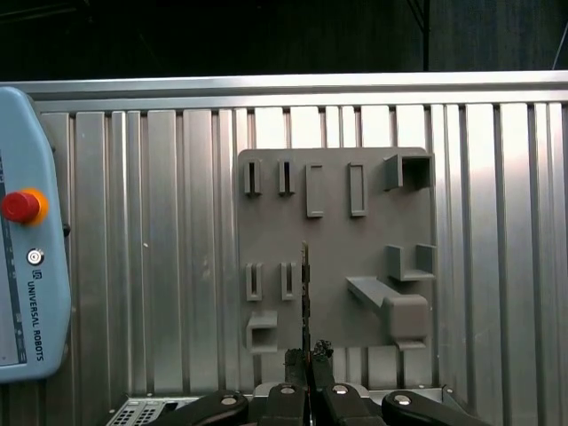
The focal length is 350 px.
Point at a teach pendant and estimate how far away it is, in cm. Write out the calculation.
Pixel: (26, 265)
Opposite edges: (35, 114), (35, 379)
Span in pixels = 379 - 114 = 265 px
Physical span: about 26.4 cm
Depth = focal length * physical span / span in pixels = 350 * 26.4 / 265 = 34.9 cm
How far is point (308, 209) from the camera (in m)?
0.37
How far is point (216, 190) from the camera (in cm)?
38.5
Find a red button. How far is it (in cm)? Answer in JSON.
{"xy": [17, 205], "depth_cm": 32.4}
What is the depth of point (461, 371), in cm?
38.9
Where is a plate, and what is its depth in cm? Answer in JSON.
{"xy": [355, 258], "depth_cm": 38.2}
